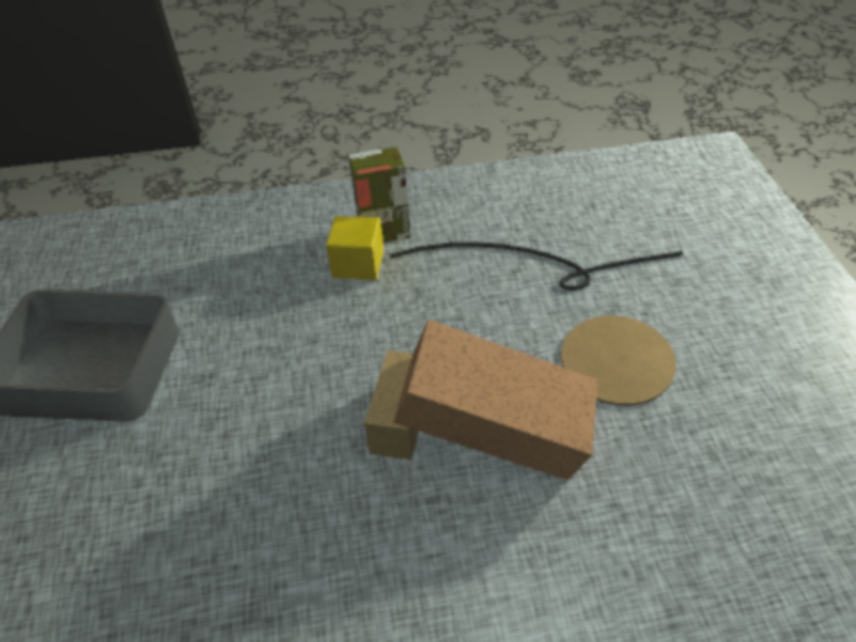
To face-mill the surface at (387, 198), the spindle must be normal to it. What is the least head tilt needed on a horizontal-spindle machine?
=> 0°.
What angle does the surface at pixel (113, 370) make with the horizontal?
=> 0°.
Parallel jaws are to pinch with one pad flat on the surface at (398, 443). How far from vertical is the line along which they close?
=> 90°.
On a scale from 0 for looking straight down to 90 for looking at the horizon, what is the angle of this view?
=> 43°.
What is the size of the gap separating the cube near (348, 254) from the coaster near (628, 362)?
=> 199 millimetres.
